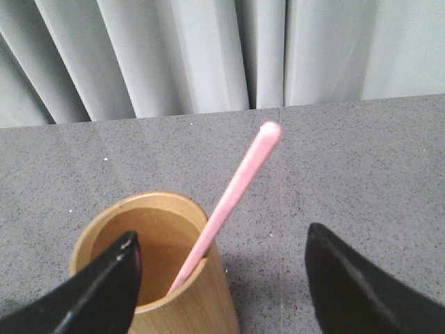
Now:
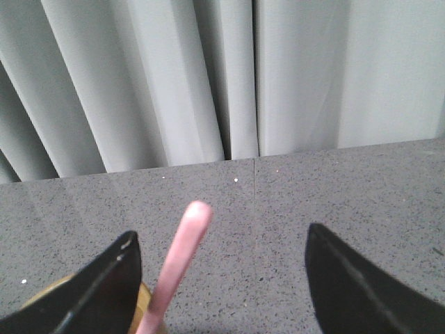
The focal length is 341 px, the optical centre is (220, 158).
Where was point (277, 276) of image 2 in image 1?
[300, 213]
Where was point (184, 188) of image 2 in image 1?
[212, 134]
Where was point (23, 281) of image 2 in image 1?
[70, 211]
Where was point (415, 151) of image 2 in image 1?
[439, 104]
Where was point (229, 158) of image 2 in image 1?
[254, 108]
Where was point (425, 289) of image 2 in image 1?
[437, 228]
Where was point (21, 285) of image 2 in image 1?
[68, 214]
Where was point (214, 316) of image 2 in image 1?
[243, 244]
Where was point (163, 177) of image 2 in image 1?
[191, 123]
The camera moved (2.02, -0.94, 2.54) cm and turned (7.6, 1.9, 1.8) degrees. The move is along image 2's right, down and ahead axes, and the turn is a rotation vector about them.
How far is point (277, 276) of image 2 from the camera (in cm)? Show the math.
In image 1: (300, 213)
Lens distortion: small
Corrected for the turn = (300, 213) rotated by (-7.6, -1.9, -1.8) degrees = (293, 258)
Parallax in y = 258 − 276 = -18 px
Pixels from centre = 258 − 158 = 100 px
Depth = (focal length × move down − pixels from centre × move ahead) / parallax = (341 × (-0.94) − 100 × 2.54) / (-18) = (-320.54 − 254) / (-18) = -574.54 / (-18) = 31.9 cm
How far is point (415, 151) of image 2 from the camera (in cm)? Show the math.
In image 1: (439, 104)
Lens distortion: small
Corrected for the turn = (439, 104) rotated by (-7.6, -1.9, -1.8) degrees = (420, 144)
Parallax in y = 144 − 151 = -7 px, too small to triangulate
Estimated depth ≈ 45.2 cm
